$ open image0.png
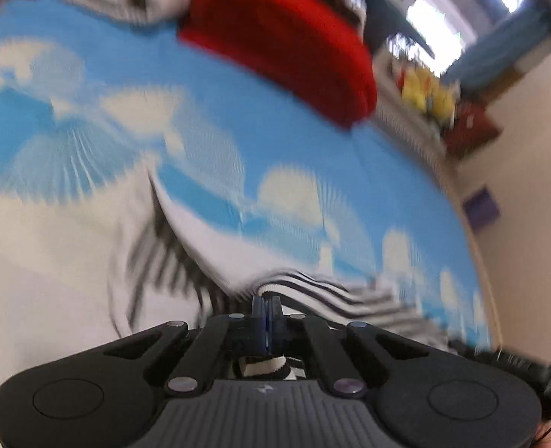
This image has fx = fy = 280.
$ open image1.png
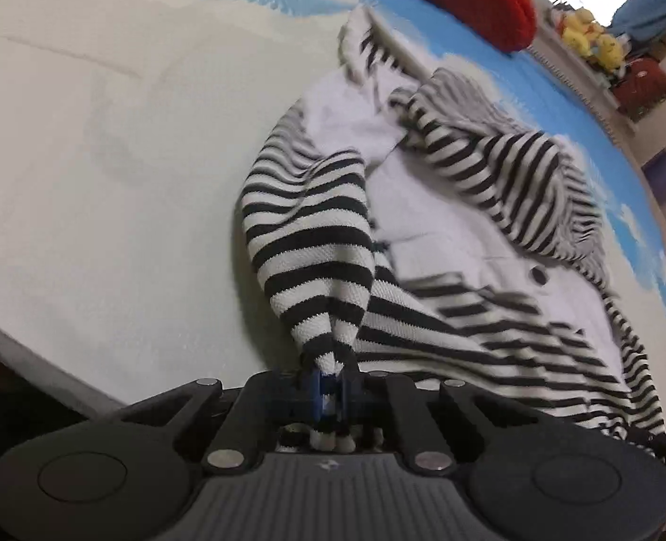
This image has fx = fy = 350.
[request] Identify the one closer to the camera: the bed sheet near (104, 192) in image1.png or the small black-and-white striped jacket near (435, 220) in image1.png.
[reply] The bed sheet.
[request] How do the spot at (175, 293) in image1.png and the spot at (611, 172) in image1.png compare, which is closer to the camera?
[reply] The spot at (175, 293) in image1.png.
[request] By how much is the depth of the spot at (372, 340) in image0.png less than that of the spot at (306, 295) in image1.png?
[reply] 0.076 metres.
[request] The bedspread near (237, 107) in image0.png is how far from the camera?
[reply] 0.475 metres.
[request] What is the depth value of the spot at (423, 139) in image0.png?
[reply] 1.267 metres.
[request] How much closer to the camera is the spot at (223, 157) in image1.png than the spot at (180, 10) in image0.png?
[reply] 0.274 metres.
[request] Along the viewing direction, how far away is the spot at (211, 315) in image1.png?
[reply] 0.166 metres.
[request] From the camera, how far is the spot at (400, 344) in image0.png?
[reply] 0.075 metres.
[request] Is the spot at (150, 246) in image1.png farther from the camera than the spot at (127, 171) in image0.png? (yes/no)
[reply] No.
